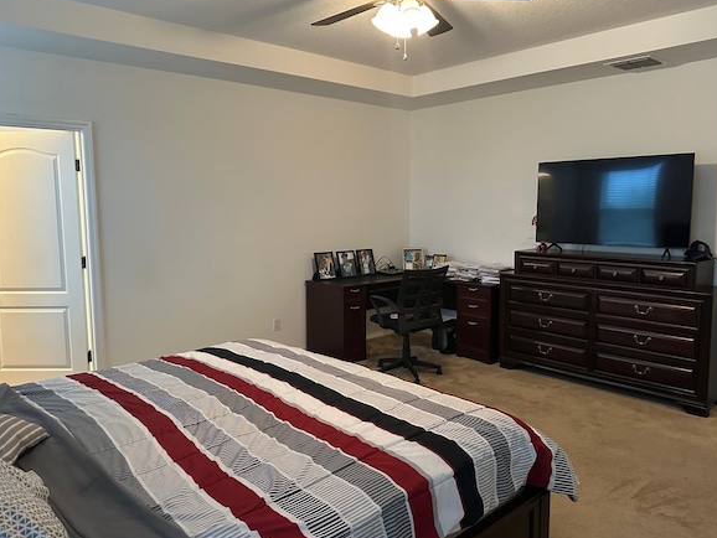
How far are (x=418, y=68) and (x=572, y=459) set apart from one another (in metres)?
3.49

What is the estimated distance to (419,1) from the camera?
2651 mm

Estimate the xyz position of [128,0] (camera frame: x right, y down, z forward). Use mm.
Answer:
(-1379, -1612, 3213)

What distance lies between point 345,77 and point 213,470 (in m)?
3.77

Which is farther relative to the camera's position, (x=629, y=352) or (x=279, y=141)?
(x=279, y=141)

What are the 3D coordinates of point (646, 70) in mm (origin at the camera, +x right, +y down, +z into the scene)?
(2209, -1525, 4001)

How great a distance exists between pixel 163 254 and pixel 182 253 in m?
0.16

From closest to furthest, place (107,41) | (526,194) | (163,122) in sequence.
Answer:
1. (107,41)
2. (163,122)
3. (526,194)

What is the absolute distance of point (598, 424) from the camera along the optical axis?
344 cm

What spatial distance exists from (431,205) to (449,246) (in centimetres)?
50

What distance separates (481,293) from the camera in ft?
15.7

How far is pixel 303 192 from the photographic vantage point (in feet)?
16.4

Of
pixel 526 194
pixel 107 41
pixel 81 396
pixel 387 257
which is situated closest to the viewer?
pixel 81 396

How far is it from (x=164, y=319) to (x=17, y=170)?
4.82ft

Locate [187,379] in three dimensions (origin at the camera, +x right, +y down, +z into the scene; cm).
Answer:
(-76, 49, 241)

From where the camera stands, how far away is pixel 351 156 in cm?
533

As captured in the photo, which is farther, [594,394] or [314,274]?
[314,274]

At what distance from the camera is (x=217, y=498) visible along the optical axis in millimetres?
1427

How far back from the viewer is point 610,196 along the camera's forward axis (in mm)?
4077

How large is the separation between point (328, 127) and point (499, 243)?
200cm

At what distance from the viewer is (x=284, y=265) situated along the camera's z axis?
493 cm

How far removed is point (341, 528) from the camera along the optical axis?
1.33 m

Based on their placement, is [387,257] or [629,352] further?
[387,257]
